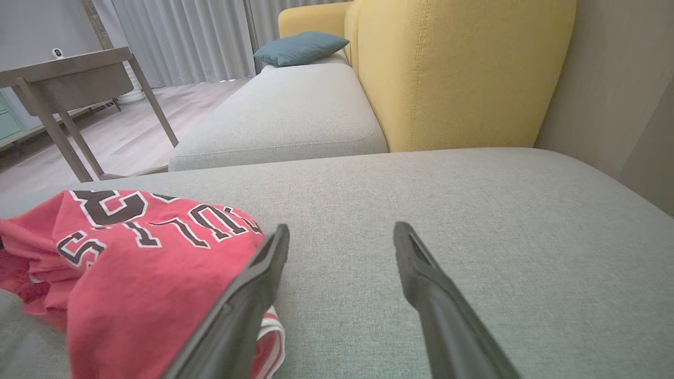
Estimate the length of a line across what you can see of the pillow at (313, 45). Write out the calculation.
Real size ≈ 52.3 cm
Opposite edges: (261, 59), (343, 38)
Apparent size = sqrt((343 - 261)^2 + (59 - 38)^2) = 85 px
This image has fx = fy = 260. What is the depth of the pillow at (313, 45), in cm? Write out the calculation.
Distance = focal length * real size / apparent size = 260 * 52.3 / 85 = 160.0 cm
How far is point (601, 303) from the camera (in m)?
0.199
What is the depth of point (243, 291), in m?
0.076
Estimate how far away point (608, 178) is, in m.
0.364
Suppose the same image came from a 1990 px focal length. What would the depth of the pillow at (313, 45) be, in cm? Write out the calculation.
Distance = focal length * real size / apparent size = 1990 * 52.3 / 85 = 1224.4 cm
